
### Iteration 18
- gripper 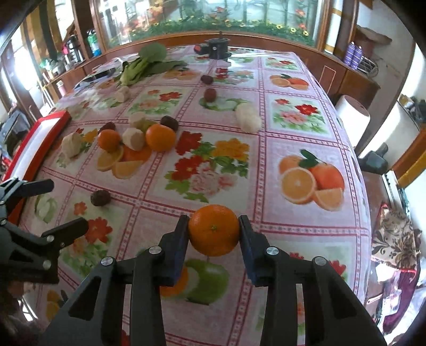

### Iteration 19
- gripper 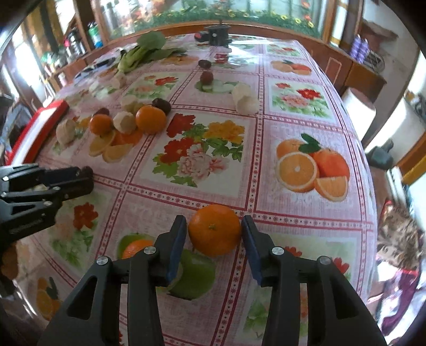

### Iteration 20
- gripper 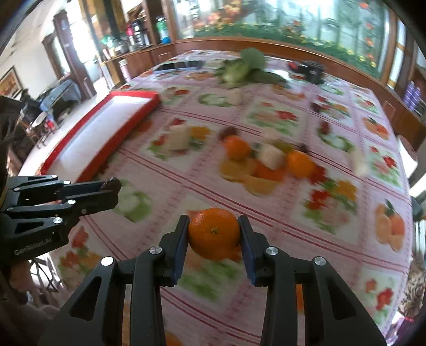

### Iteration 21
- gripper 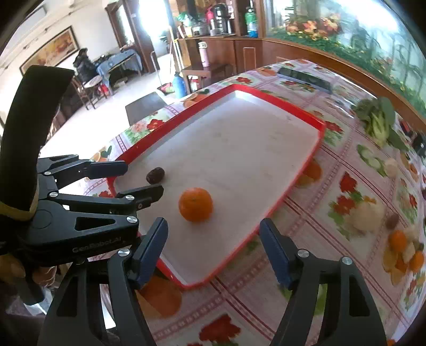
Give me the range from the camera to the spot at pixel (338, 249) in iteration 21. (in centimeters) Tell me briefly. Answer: It's roughly 13.5 cm from the lens.
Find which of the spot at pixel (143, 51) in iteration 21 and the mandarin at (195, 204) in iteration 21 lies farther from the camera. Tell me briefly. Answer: It would be the spot at pixel (143, 51) in iteration 21.

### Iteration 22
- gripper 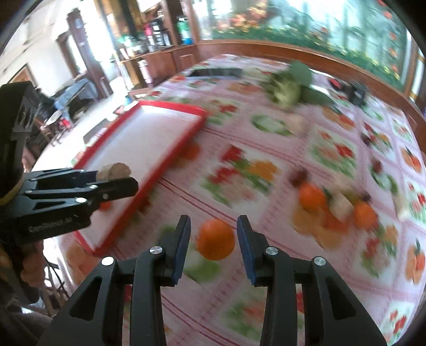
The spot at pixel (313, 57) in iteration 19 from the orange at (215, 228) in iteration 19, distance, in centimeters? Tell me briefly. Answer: The distance is about 138.4 cm.
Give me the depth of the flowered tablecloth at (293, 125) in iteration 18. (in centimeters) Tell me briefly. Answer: Depth: 21.1 cm.
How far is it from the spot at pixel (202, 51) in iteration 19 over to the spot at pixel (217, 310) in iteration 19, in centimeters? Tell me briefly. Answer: My estimate is 47.9 cm.
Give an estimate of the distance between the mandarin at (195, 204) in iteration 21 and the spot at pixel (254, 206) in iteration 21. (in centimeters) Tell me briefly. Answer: Estimated: 6.8 cm.
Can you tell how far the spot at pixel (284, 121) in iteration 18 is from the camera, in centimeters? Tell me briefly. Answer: It's about 21.7 cm away.
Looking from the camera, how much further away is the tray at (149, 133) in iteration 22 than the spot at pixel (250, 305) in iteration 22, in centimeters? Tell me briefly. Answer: Close to 18.0 cm.
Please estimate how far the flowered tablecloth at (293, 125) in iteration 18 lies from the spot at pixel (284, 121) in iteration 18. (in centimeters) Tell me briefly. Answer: Estimated: 1.5 cm.
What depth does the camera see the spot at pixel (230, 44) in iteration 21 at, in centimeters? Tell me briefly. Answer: Maybe 106.0 cm.
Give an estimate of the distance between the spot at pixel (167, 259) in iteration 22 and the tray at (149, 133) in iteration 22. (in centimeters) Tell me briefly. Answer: Straight line: 29.0 cm.
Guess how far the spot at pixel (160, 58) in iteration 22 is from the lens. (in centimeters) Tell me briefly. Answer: Around 118.6 cm.
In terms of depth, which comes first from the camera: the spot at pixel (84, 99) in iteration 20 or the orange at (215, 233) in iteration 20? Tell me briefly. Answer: I'd say the orange at (215, 233) in iteration 20.
